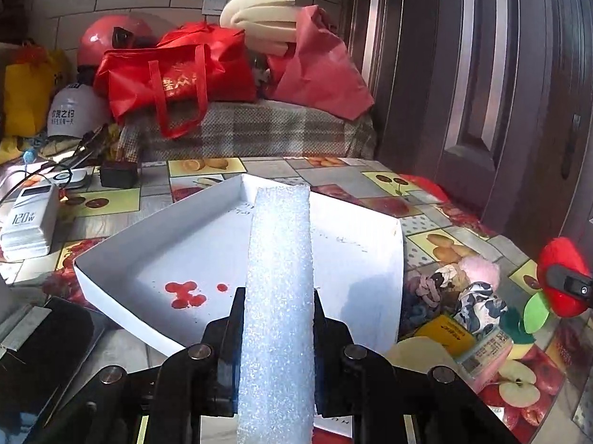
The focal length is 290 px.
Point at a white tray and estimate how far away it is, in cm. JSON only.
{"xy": [197, 240], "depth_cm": 33.7}
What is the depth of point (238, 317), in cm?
8.7
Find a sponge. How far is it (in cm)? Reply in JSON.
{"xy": [277, 383], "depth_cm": 6.7}
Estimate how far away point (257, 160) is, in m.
0.640
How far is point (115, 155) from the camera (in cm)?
66.9
